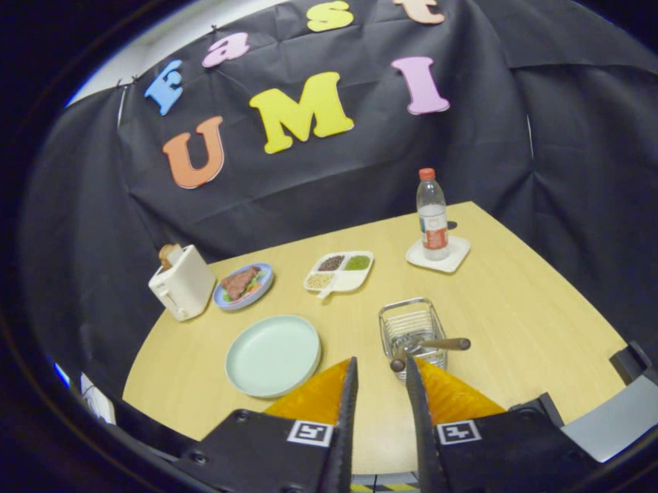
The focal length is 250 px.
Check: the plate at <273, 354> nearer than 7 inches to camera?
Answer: no
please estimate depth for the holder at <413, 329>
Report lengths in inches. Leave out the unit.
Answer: 12.7
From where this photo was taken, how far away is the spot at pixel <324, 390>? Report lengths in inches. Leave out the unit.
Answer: 3.9
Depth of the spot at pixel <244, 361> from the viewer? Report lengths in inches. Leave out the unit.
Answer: 16.4
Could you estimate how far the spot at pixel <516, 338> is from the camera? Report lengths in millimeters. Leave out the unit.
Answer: 261
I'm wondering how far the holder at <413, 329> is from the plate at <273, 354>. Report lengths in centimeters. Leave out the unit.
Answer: 26.8
